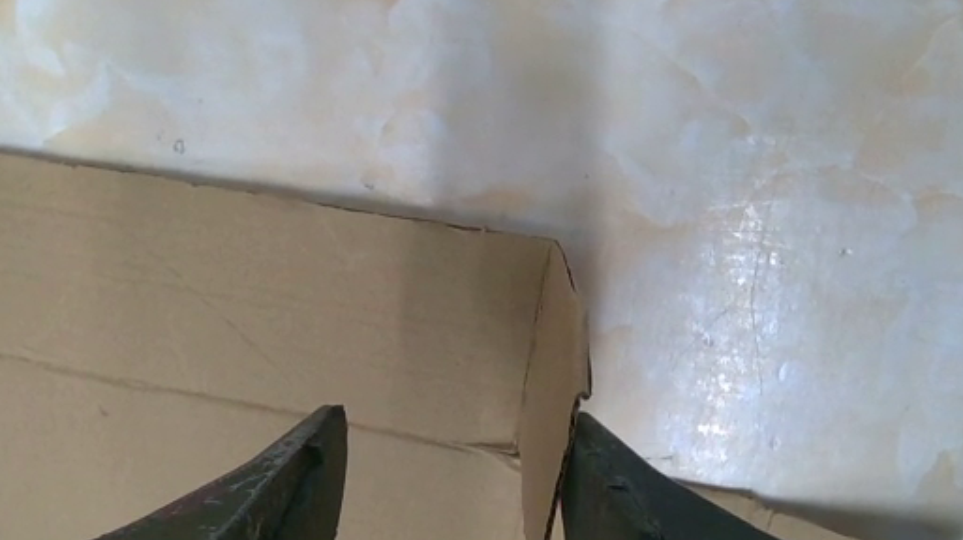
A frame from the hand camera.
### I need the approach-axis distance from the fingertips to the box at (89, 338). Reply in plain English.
Ignoring sideways offset, the box at (89, 338) is ahead of the fingertips along the tool axis by 50 mm.

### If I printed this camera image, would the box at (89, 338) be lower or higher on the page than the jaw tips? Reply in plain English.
In the camera image, the box at (89, 338) appears higher than the jaw tips.

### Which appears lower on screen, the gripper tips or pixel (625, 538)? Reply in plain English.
Pixel (625, 538) is lower in the shot.

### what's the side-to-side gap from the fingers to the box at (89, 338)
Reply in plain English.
For the fingers to line up with the box at (89, 338), the hand should shift 100 mm left.

